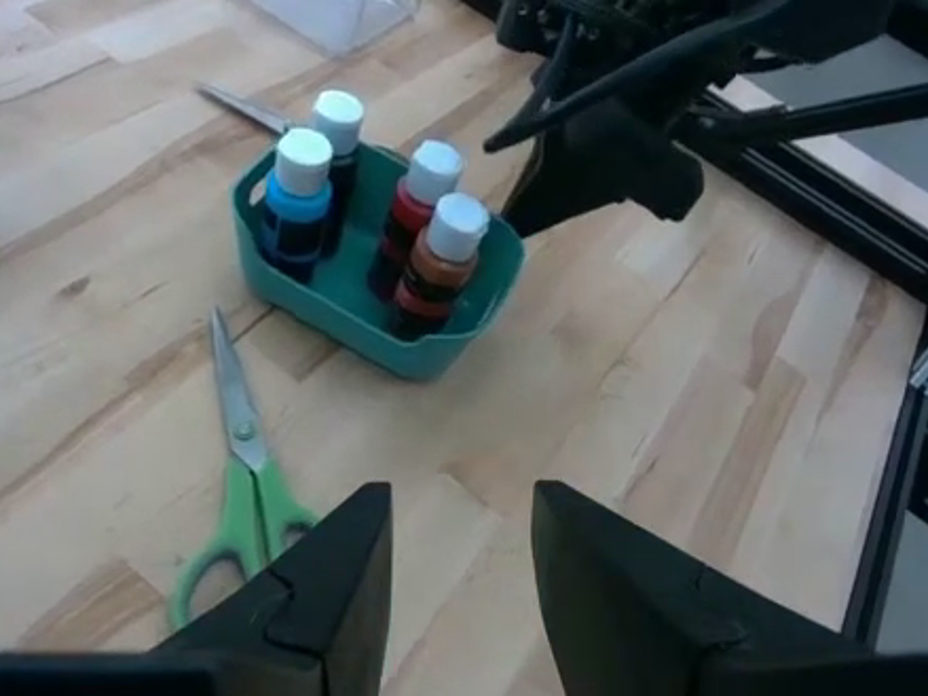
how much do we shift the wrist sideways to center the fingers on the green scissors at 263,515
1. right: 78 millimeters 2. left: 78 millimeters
2
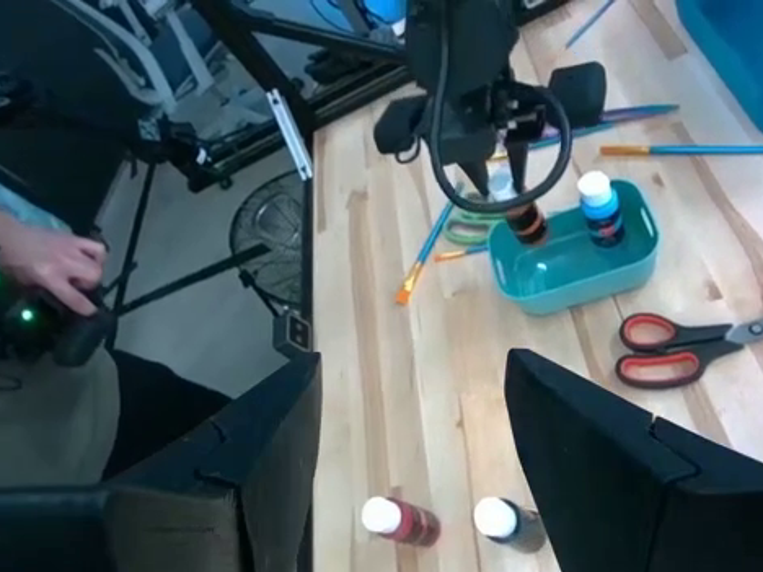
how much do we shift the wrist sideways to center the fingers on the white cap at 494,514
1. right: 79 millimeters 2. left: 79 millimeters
1
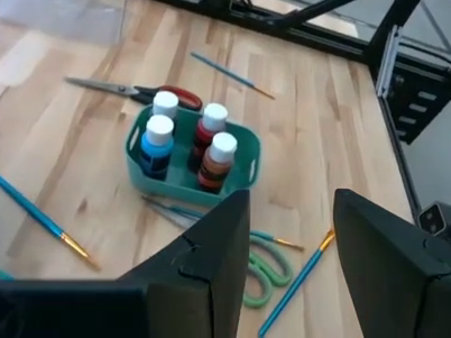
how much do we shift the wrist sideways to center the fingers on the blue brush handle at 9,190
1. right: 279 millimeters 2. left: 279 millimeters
2
